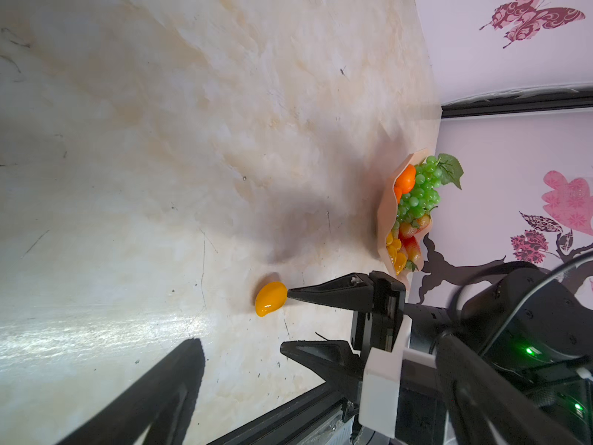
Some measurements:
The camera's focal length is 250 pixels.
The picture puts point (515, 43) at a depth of 56.0 cm.
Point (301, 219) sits 29.5 cm from the camera.
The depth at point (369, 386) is 13.9 cm.
